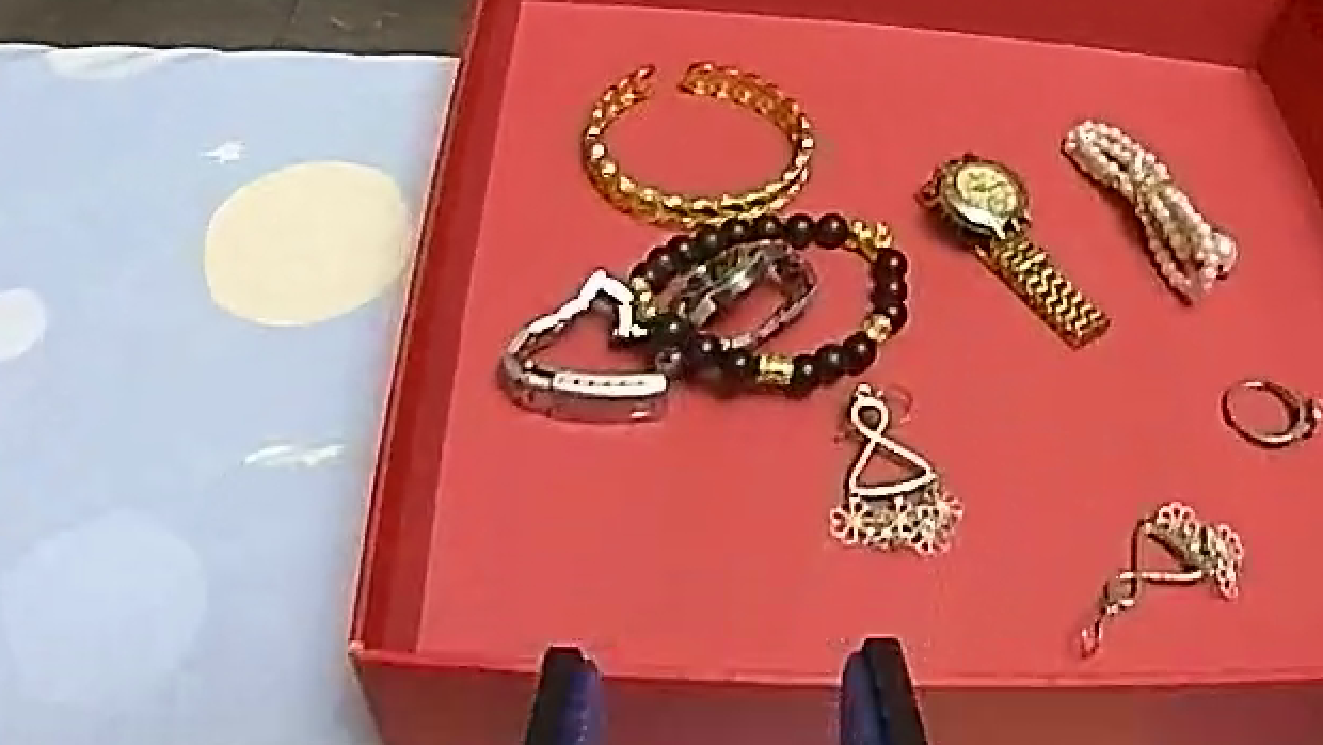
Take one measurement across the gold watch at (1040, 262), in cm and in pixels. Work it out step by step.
Physical span: about 5.7 cm
Edges: (942, 164), (1105, 327)
Apparent span = sqrt((1105 - 942)^2 + (327 - 164)^2) = 231 px
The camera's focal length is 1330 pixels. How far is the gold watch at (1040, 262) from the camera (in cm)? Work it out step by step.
Depth = focal length * physical span / apparent span = 1330 * 5.7 / 231 = 32.8 cm
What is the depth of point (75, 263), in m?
0.30
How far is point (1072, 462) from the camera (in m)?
0.29
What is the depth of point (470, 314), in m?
0.30
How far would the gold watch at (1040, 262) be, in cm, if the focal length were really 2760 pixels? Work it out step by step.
Depth = focal length * physical span / apparent span = 2760 * 5.7 / 231 = 68.1 cm
